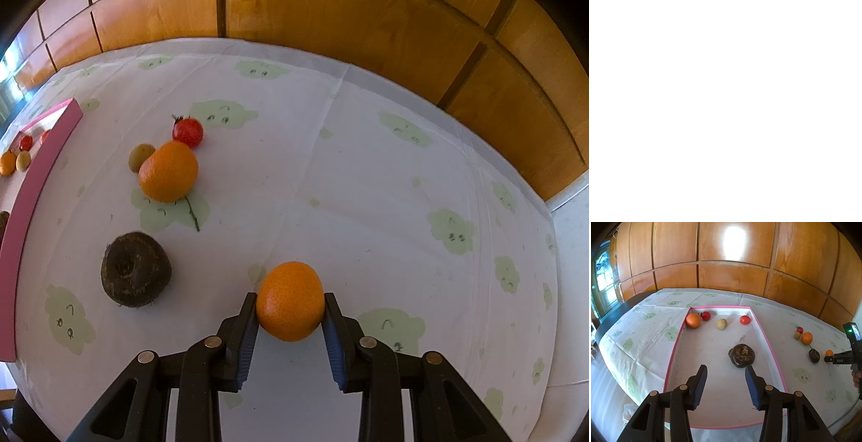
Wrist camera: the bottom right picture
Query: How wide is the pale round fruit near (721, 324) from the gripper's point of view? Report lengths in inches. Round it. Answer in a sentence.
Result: The breadth of the pale round fruit near (721, 324) is about 1 in.
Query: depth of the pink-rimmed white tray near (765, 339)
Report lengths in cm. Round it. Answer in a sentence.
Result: In this image, the depth of the pink-rimmed white tray near (765, 339) is roughly 21 cm.
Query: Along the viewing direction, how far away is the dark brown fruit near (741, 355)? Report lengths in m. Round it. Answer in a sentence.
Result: The camera is separated from the dark brown fruit near (741, 355) by 0.18 m.
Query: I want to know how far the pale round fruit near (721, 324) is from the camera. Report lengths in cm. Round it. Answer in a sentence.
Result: The pale round fruit near (721, 324) sits 25 cm from the camera.
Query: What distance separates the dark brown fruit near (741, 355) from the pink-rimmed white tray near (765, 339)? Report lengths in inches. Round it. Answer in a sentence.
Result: The actual distance between the dark brown fruit near (741, 355) and the pink-rimmed white tray near (765, 339) is close to 3 in.
